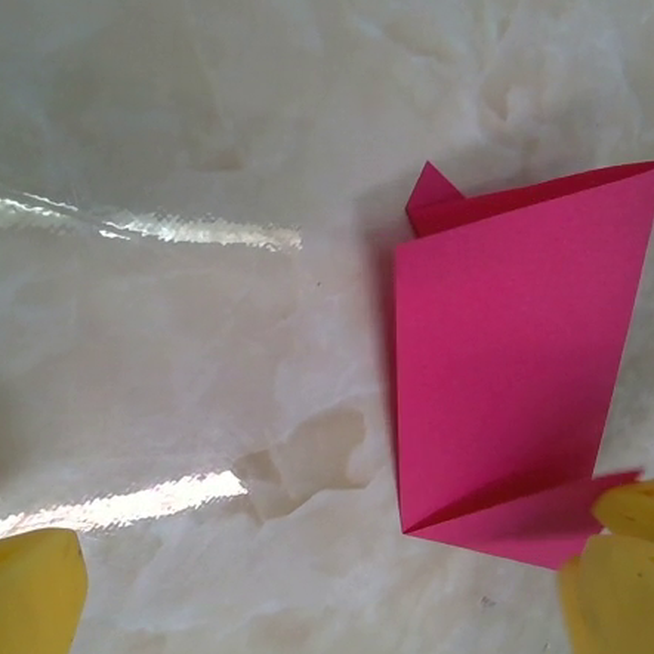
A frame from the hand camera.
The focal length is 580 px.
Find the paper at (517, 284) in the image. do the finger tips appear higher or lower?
The finger tips are lower in the image.
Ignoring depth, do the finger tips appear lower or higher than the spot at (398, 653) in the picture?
In the picture, the finger tips appear higher than the spot at (398, 653).
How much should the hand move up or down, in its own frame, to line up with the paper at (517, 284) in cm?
The up/down offset of the paper from the tool axis, in the tool frame, is 1.8cm up.
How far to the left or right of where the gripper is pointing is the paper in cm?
Measured left/right from the fingertips, the paper sits 5.0cm right.
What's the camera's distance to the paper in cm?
The distance between the lens and the paper is 15.7cm.
